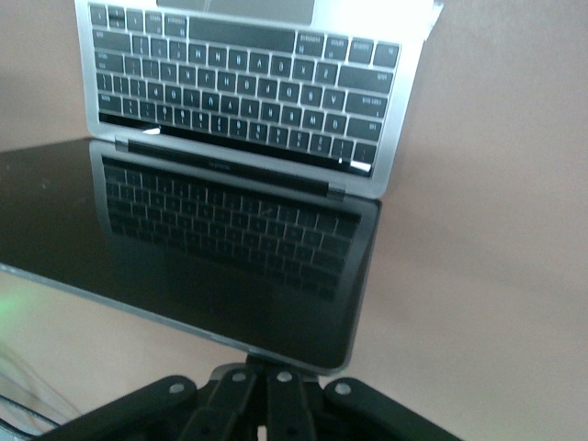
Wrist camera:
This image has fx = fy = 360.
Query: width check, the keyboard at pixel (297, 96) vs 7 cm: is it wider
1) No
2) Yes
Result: 2)
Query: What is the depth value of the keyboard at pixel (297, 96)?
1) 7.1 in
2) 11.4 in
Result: 2)
